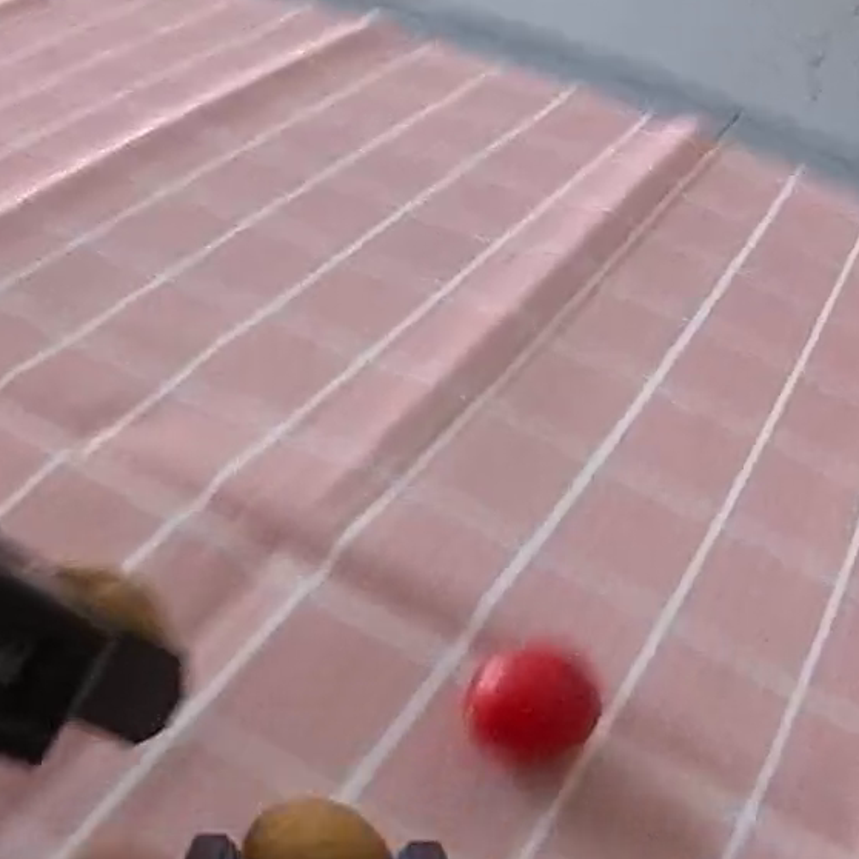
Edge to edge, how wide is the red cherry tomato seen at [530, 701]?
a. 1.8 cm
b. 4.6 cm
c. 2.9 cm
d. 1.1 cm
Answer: c.
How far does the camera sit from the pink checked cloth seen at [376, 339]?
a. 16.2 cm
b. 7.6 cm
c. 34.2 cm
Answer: c.
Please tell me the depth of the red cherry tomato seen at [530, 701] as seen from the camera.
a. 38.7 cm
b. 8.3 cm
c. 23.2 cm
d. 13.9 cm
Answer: c.
